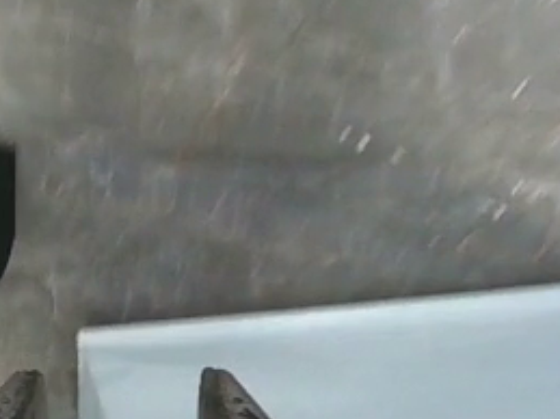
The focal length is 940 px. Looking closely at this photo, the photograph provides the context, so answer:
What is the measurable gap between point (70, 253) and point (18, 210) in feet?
0.073

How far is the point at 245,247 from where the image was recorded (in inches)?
12.27

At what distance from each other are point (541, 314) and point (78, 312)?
16.1 centimetres

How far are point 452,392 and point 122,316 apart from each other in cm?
10.6

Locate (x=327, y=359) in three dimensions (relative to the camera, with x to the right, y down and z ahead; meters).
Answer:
(0.014, 0.048, 0.299)

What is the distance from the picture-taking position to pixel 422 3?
304 mm

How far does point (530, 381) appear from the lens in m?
0.298

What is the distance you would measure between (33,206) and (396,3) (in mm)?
128

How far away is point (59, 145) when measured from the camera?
0.278 m

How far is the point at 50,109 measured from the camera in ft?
0.896

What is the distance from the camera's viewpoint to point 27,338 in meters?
0.295

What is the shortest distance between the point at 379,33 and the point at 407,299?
9.6 cm

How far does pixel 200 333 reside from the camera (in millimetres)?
307

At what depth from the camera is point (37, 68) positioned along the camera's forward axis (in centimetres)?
26.7

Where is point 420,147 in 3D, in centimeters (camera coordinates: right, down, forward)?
(4.5, -2.0, 32.2)

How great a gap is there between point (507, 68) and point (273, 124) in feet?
0.264

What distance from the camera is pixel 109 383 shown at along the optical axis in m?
0.273

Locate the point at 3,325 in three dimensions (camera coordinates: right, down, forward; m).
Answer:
(-0.089, 0.037, 0.291)
